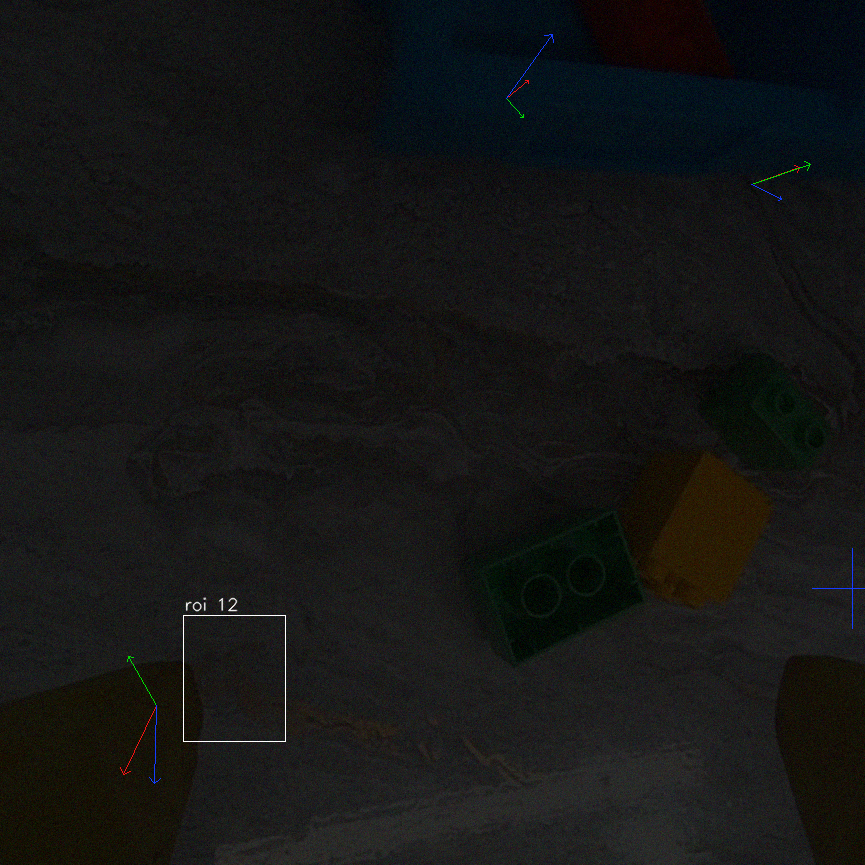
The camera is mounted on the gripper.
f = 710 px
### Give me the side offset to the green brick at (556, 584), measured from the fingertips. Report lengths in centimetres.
Right: 2.2 cm.

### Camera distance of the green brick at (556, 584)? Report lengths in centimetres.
21.4 cm.

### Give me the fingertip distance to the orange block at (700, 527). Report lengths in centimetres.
14.4 cm.

